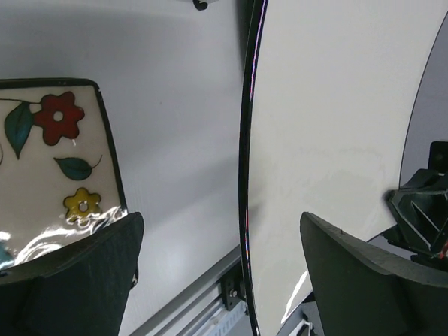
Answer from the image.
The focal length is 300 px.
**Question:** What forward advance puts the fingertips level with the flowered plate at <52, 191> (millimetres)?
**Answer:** Looks like 68mm.

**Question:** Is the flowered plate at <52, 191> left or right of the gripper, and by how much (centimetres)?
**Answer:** It's 14.0cm left.

